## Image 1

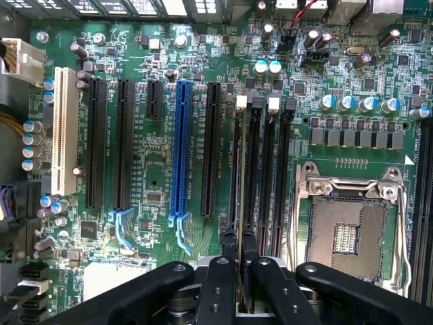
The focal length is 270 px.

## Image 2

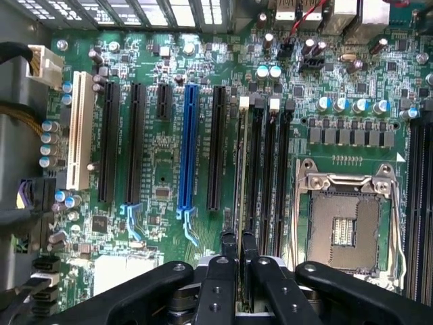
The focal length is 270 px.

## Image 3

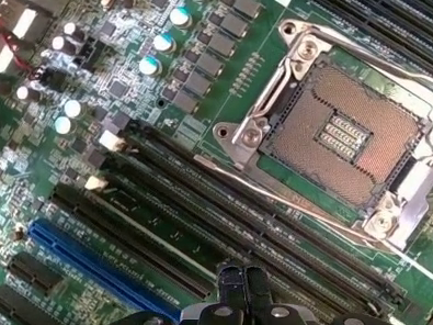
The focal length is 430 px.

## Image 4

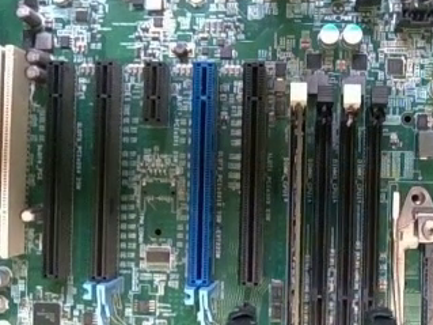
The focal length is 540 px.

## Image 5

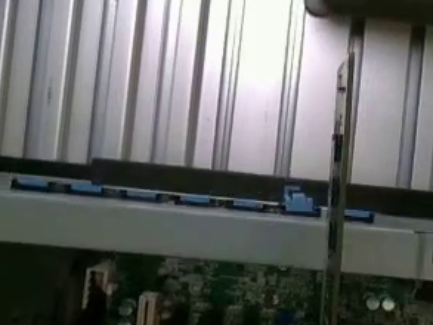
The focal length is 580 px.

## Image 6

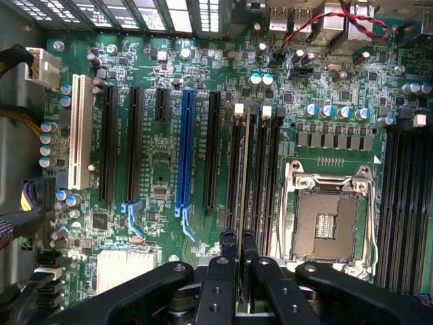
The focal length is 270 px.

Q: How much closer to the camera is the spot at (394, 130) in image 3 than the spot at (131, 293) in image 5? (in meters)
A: 0.159 m
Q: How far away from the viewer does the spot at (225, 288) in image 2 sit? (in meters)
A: 0.085 m
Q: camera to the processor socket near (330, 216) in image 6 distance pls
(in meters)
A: 0.217 m
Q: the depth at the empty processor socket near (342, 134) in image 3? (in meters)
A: 0.200 m
